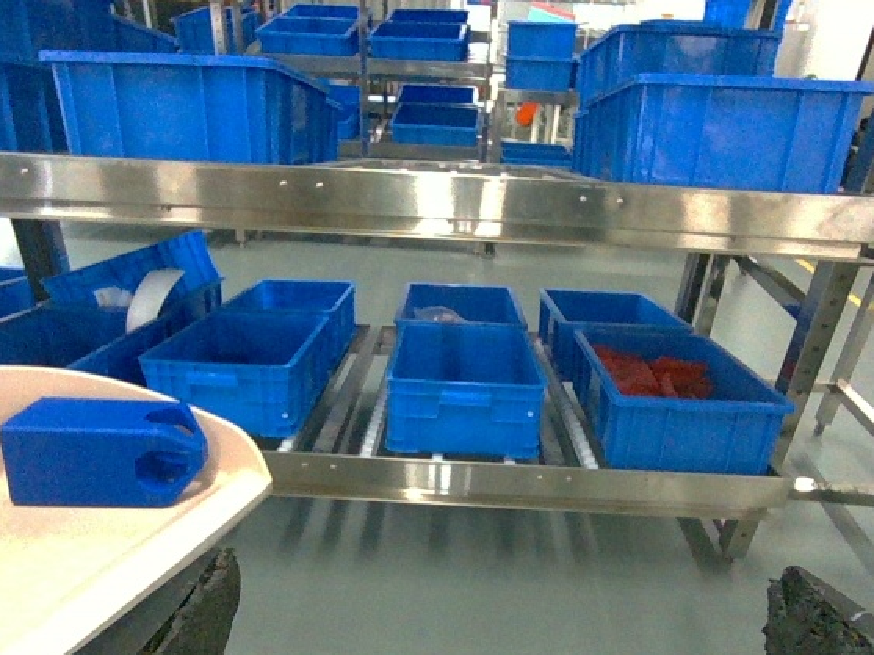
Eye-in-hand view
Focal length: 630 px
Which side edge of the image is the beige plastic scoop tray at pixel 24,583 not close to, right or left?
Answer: right
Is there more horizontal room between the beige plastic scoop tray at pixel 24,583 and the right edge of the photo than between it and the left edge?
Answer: yes
